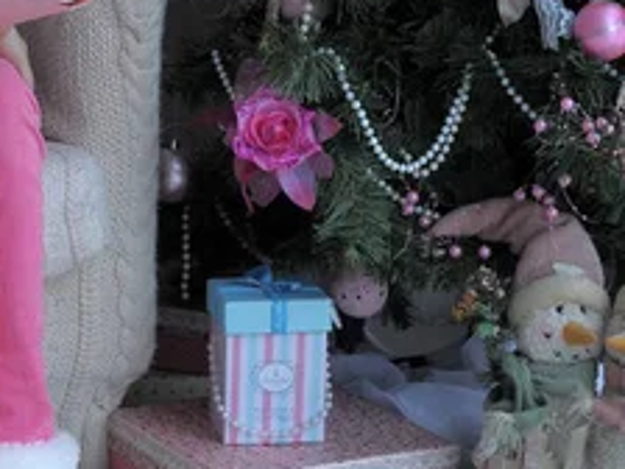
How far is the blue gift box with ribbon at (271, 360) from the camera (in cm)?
220.5
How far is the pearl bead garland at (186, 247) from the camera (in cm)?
263.1
